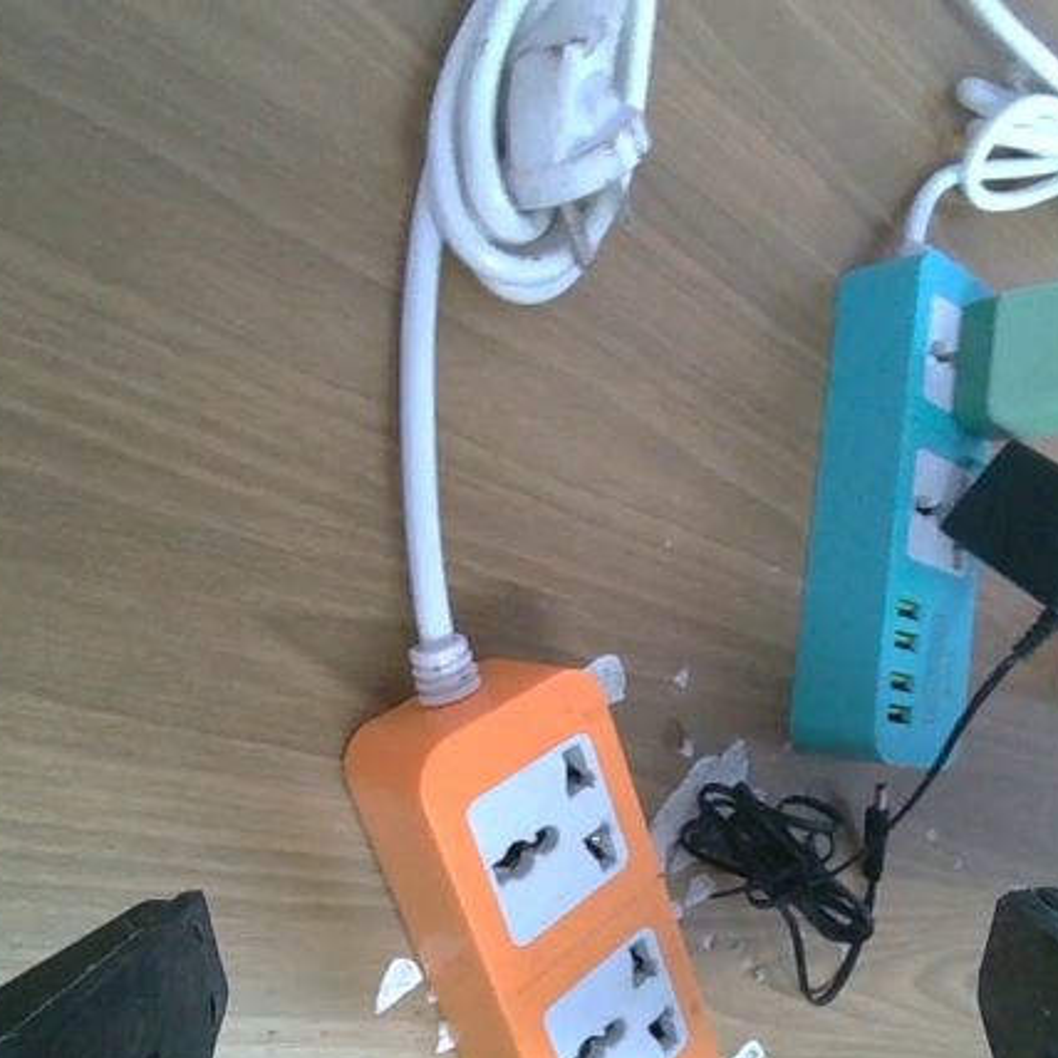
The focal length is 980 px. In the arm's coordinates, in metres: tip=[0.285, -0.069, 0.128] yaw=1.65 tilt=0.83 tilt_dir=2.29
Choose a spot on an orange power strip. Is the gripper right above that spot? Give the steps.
Orange power strip: pixel (494, 799)
Where the gripper would land: (190, 794)
Offset right in the image ≈ 0.049 m
Offset up in the image ≈ -0.003 m
Image right, in the arm's axes = (cos(yaw), sin(yaw)) = (cos(1.65), sin(1.65)) = (-0.079, 0.997)
Image up, in the arm's axes = (-sin(yaw), cos(yaw)) = (-0.997, -0.079)
Move = offset right · image right + offset up · image up = 0.049 · (-0.079, 0.997) + (-0.003) · (-0.997, -0.079) = (-0.001, 0.049) m
Target = tip + move = (0.285, -0.069) + (-0.001, 0.049) = (0.284, -0.020) m
Length of the move = √((-0.001)² + 0.049²) = 0.049 m
Lined up (within 0.02 m)? 0.049 ≥ 0.02, so no
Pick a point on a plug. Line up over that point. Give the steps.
Plug: pixel (1039, 521)
Where the gripper would land: (190, 794)
Offset right in the image ≈ 0.210 m
Offset up in the image ≈ 0.059 m
Image right, in the arm's axes = (cos(yaw), sin(yaw)) = (cos(1.65), sin(1.65)) = (-0.079, 0.997)
Image up, in the arm's axes = (-sin(yaw), cos(yaw)) = (-0.997, -0.079)
Move = offset right · image right + offset up · image up = 0.210 · (-0.079, 0.997) + 0.059 · (-0.997, -0.079) = (-0.075, 0.205) m
Target = tip + move = (0.285, -0.069) + (-0.075, 0.205) = (0.210, 0.136) m
Length of the move = √((-0.075)² + 0.205²) = 0.218 m
Lined up before moving (within 0.02 m)? 0.218 ≥ 0.02, so no
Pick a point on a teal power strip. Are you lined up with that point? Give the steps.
Teal power strip: pixel (890, 588)
Where the gripper would land: (190, 794)
Offset right in the image ≈ 0.188 m
Offset up in the image ≈ 0.040 m
Image right, in the arm's axes = (cos(yaw), sin(yaw)) = (cos(1.65), sin(1.65)) = (-0.079, 0.997)
Image up, in the arm's axes = (-sin(yaw), cos(yaw)) = (-0.997, -0.079)
Move = offset right · image right + offset up · image up = 0.188 · (-0.079, 0.997) + 0.040 · (-0.997, -0.079) = (-0.055, 0.184) m
Target = tip + move = (0.285, -0.069) + (-0.055, 0.184) = (0.230, 0.115) m
Length of the move = √((-0.055)² + 0.184²) = 0.192 m
Lined up (within 0.02 m)? 0.192 ≥ 0.02, so no
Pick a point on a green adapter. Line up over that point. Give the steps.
Green adapter: pixel (1046, 360)
Where the gripper would land: (190, 794)
Offset right in the image ≈ 0.220 m
Offset up in the image ≈ 0.106 m
Image right, in the arm's axes = (cos(yaw), sin(yaw)) = (cos(1.65), sin(1.65)) = (-0.079, 0.997)
Image up, in the arm's axes = (-sin(yaw), cos(yaw)) = (-0.997, -0.079)
Move = offset right · image right + offset up · image up = 0.220 · (-0.079, 0.997) + 0.106 · (-0.997, -0.079) = (-0.123, 0.211) m
Target = tip + move = (0.285, -0.069) + (-0.123, 0.211) = (0.162, 0.142) m
Length of the move = √((-0.123)² + 0.211²) = 0.244 m
Lined up before moving (within 0.02 m)? 0.244 ≥ 0.02, so no
